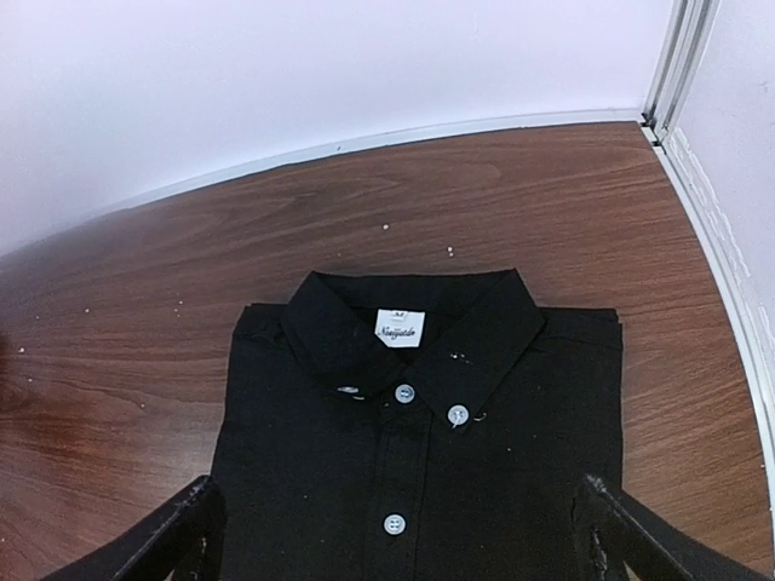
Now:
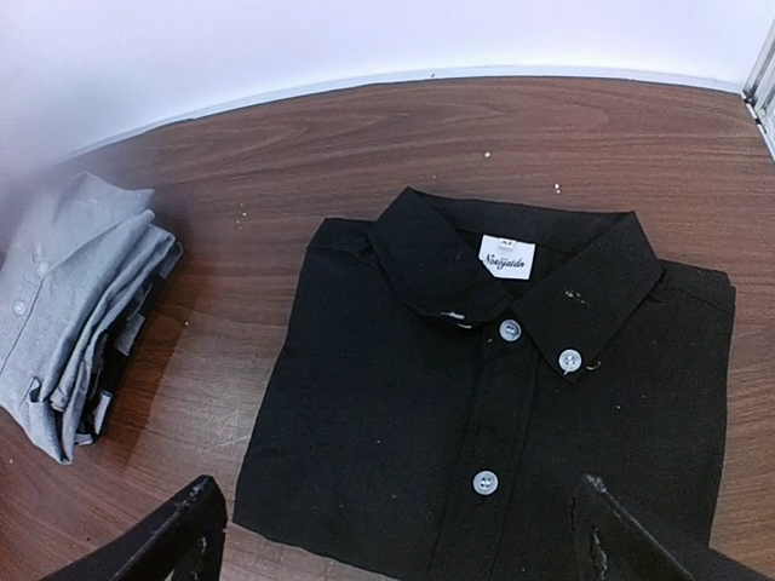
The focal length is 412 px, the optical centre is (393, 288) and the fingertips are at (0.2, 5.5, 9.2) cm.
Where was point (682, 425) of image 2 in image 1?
[576, 457]
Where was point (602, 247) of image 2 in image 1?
[484, 308]
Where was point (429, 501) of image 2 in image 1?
[350, 543]
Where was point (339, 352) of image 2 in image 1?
[266, 424]
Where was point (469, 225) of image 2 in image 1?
[365, 302]
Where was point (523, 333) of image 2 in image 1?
[416, 394]
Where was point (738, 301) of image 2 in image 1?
[631, 333]
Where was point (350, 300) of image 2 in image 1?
[270, 380]
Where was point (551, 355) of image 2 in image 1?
[441, 411]
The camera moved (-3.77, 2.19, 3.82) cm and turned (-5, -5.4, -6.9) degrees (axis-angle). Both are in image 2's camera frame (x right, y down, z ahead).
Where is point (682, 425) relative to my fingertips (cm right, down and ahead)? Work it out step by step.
Match in image 1: (576, 457)
Lens distortion: too large to triangulate
Depth by eye ≈ 17.2 cm
Right of the camera ≈ 15.3 cm
Down from the camera ≈ 7.2 cm
Offset = (right, down, depth) - fingertips = (15.3, 7.2, 17.2) - (0.2, 5.5, 9.2) = (15.1, 1.7, 8.0) cm
If I closed now, would that point be between the fingertips? no
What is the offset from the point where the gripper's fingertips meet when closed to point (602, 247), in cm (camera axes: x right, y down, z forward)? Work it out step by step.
Match in image 1: (484, 308)
Lens distortion: too large to triangulate
Depth by eye ≈ 21.1 cm
Right of the camera ≈ 11.8 cm
Down from the camera ≈ -2.3 cm
Offset = (right, down, depth) - fingertips = (11.8, -2.3, 21.1) - (0.2, 5.5, 9.2) = (11.6, -7.8, 11.9) cm
If I closed now, would that point be between the fingertips? no
